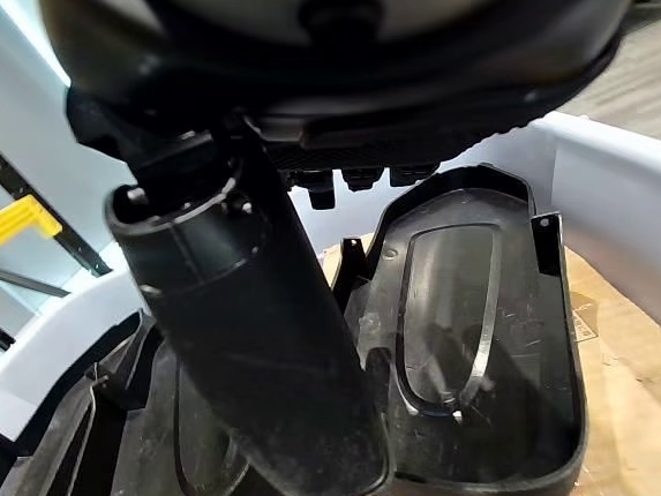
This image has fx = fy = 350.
Which sits closer to the camera, the spot at pixel (412, 279) or the spot at pixel (0, 166), in this frame?
The spot at pixel (412, 279) sits closer.
the spot at pixel (450, 205) or the spot at pixel (141, 310) nearer to camera
Pretty sure it's the spot at pixel (450, 205).
Distance of the spot at pixel (294, 355) from the lens in cm?
Somewhere near 6.4cm.
Estimate the camera's range to the spot at pixel (288, 375). Answer in cm.
That's 6.5cm.
What distance separates the spot at pixel (435, 150) from the camera in cm?
Approximately 6.9cm.
How far is it from the spot at pixel (412, 279) over to the spot at pixel (0, 166) in cm?
My estimate is 85.1cm.
